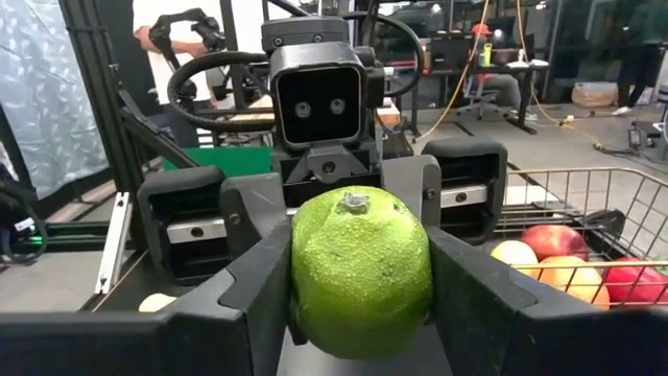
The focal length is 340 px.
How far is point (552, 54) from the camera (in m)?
4.370
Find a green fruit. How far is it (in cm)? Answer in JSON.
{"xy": [360, 241], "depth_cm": 8.1}
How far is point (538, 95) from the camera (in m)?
4.586
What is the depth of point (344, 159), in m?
0.178
